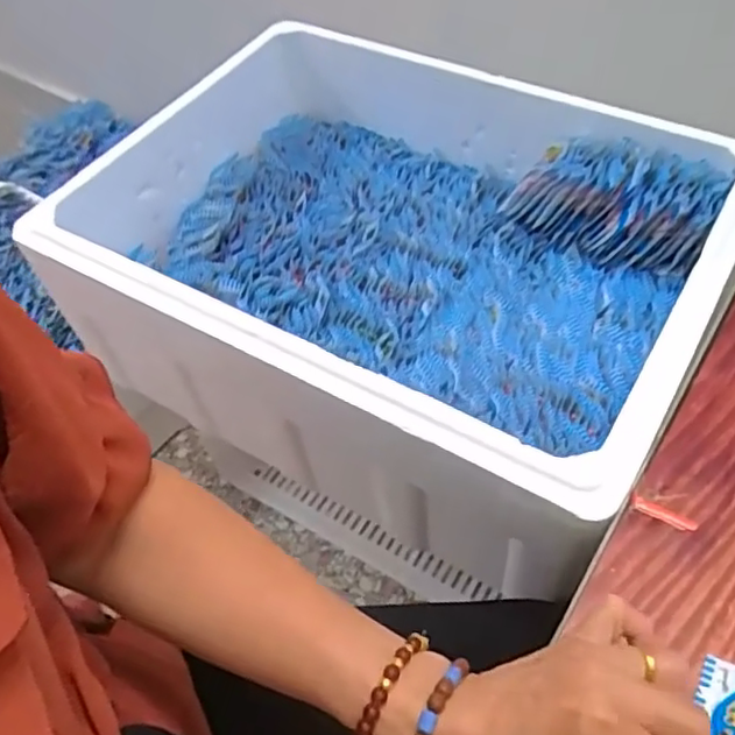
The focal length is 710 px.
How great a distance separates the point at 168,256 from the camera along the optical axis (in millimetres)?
757

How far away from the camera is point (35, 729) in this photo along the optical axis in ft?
0.73

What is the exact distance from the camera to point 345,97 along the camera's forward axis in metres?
0.84

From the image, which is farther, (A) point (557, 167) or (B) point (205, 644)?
(A) point (557, 167)

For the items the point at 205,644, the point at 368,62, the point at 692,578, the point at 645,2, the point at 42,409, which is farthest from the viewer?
the point at 368,62

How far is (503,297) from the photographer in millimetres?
698

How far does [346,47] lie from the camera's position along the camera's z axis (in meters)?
0.80

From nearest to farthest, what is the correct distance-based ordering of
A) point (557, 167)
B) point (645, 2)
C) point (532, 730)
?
point (532, 730) < point (645, 2) < point (557, 167)

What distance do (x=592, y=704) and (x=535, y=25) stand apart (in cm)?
59.0

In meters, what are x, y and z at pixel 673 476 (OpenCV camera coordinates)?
(0.198, 0.071, 0.447)

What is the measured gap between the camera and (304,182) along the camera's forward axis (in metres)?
0.84

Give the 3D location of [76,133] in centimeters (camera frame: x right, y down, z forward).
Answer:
(-62.8, -50.8, 155.8)

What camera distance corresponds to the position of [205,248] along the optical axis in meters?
0.75

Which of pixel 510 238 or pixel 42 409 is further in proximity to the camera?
pixel 510 238

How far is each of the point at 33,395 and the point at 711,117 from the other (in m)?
0.80

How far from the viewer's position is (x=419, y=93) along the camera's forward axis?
0.78 meters

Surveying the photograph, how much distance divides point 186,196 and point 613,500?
562 mm

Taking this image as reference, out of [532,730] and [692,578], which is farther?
[692,578]

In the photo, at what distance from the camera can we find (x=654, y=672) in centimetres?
31.8

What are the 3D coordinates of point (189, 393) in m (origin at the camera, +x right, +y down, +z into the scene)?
(-0.177, 0.025, 0.712)

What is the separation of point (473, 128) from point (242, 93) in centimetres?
26.1

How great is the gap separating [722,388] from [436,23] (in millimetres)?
471

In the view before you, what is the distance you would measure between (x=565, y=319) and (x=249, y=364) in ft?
1.03
